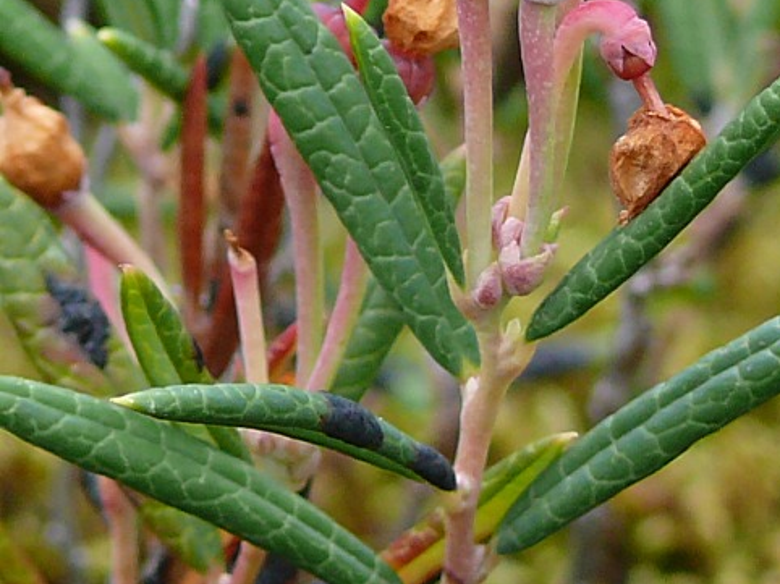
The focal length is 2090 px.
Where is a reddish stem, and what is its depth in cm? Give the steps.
Pixel: (191, 188)
Edges: (191, 327), (201, 55)
Size in the image = √((201 − 191)² + (327 − 55)²) = 272 px
Actual size ≈ 1.8 cm
Distance from the camera = focal length × actual size / size in the image = 2090 × 1.8 / 272 = 13.8 cm
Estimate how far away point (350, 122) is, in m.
0.118
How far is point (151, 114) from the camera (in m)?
0.156
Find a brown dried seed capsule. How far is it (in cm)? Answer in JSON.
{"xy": [651, 156], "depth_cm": 11.4}
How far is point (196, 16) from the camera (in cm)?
15.4
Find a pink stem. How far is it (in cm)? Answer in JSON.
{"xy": [476, 105], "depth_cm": 11.4}
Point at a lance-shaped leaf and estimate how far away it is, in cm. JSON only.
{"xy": [337, 131], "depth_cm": 11.7}
